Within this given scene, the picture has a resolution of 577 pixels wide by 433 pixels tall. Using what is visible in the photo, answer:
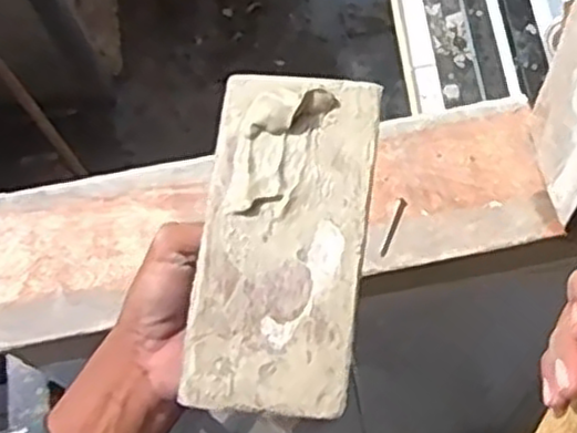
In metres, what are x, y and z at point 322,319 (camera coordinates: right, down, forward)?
(0.018, 0.051, 0.395)

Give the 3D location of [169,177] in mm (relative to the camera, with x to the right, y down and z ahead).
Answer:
(-93, -32, 652)

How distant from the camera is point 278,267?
40.6cm

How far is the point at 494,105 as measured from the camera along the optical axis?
2.108ft

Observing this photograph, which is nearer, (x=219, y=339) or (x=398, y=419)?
(x=219, y=339)

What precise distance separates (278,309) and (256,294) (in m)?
0.014

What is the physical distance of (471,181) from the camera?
0.618 m

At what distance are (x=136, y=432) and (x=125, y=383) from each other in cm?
2.8

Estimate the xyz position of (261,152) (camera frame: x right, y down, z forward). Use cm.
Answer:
(-1.3, -3.4, 42.6)

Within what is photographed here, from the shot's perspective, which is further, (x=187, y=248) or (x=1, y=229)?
(x=1, y=229)

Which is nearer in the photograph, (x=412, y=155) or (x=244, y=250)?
(x=244, y=250)

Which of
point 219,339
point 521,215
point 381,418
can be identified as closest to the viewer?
point 219,339

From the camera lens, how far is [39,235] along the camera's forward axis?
0.644 meters

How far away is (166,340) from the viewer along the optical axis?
1.452 ft

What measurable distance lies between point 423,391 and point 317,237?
1159 millimetres

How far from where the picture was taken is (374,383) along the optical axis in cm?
147.9

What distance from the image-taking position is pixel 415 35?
2.129 m

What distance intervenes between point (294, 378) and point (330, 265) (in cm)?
5.8

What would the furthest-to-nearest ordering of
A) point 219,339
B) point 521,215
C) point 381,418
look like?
point 381,418 → point 521,215 → point 219,339

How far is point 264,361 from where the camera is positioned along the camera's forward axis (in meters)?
0.394

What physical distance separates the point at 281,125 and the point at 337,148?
3.2cm

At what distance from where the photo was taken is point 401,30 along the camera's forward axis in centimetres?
220.4

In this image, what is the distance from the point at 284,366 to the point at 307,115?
13.2 cm
